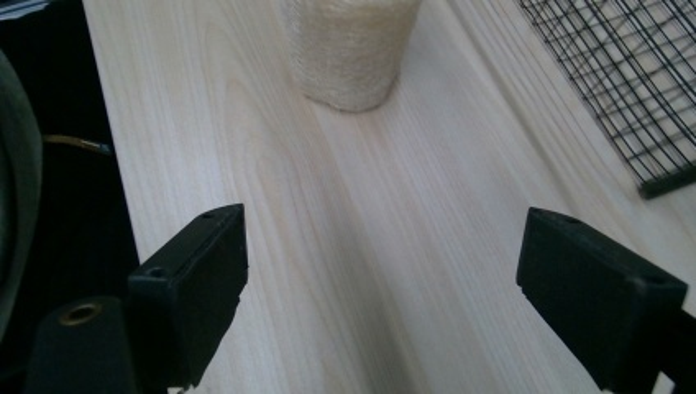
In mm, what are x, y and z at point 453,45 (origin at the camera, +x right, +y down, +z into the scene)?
(61, -87, 204)

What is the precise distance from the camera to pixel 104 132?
0.331 metres

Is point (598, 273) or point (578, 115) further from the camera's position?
point (578, 115)

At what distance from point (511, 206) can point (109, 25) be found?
0.252m

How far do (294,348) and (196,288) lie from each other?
10.5 centimetres

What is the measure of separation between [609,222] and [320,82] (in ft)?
0.521

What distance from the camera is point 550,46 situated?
203 mm

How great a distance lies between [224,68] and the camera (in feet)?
0.664

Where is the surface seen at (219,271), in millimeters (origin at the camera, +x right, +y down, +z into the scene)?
(-29, 17, 80)

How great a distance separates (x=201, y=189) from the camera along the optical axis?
7.18 inches

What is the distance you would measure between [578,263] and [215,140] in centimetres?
17.1

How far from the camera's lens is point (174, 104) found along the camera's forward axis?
0.197 metres

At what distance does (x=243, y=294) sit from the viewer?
0.168 m

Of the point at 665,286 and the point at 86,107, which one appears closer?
the point at 665,286

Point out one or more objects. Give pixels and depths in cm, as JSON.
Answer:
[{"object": "cylinder", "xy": [348, 50], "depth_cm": 15.3}, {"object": "basket", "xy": [624, 81], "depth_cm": 19.5}]

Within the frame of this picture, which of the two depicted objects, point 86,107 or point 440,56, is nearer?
point 440,56

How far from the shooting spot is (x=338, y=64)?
162 millimetres

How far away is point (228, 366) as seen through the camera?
159 millimetres
